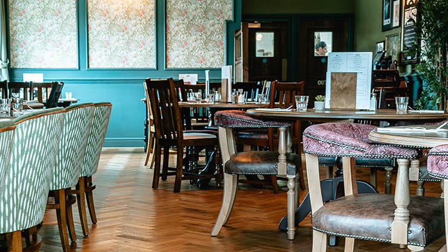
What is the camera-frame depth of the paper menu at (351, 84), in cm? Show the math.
Opposite edges: (348, 51), (348, 109)
Actual size across the line of sight ≈ 35.1 cm
Apparent size = 109 - 51 = 58 px
Focal length ≈ 680 px
Distance = focal length · actual size / apparent size = 680 · 35.1 / 58 = 411.5 cm
